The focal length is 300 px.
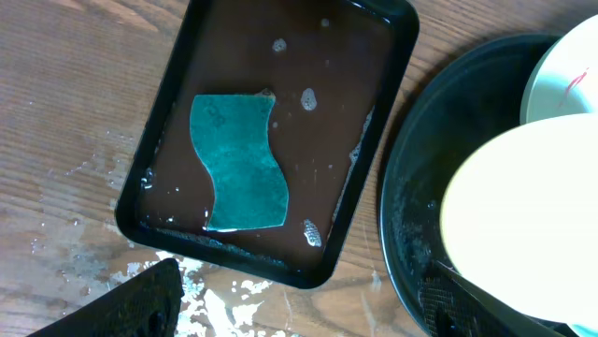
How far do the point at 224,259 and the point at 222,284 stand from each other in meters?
0.038

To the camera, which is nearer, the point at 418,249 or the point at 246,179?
the point at 246,179

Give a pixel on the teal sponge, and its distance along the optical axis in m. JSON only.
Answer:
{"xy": [238, 163], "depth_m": 0.278}

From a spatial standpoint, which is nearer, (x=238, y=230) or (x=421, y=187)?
(x=238, y=230)

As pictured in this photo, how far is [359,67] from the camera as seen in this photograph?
29.3 cm

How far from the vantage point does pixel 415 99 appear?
313 millimetres

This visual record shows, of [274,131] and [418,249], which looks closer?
[274,131]

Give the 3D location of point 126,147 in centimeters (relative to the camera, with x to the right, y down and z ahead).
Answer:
(-15.5, -1.9, 26.6)

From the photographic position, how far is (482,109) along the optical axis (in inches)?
12.70

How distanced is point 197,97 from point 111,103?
74mm

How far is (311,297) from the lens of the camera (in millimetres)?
307

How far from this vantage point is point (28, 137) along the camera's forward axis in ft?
0.825

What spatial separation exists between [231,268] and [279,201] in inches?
2.86

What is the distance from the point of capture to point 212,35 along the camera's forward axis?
0.870 ft

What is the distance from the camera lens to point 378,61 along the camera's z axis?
0.296 m

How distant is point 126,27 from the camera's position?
25.9 centimetres

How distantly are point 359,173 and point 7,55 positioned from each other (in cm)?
31.3

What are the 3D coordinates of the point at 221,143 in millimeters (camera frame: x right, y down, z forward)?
(-73, -23, 274)
